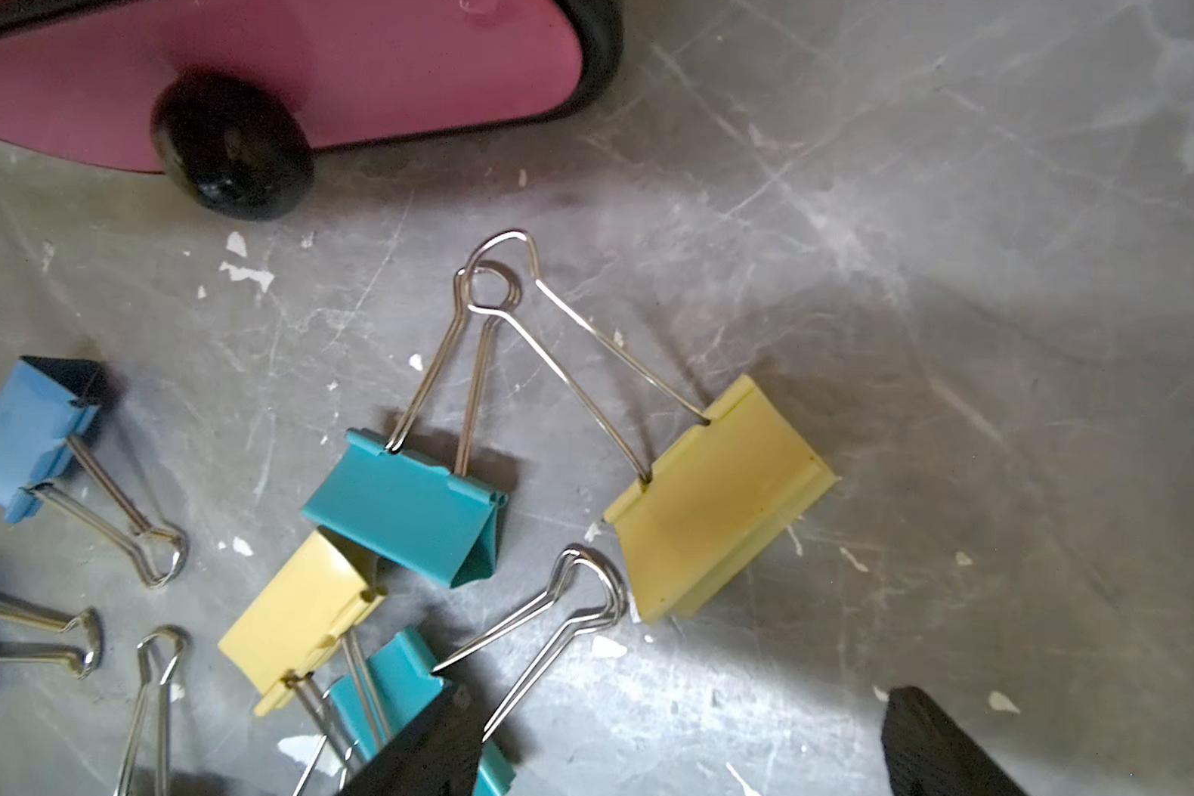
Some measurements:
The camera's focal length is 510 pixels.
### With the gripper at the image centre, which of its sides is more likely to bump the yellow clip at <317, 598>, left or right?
Left.

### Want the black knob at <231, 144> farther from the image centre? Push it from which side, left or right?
Right.

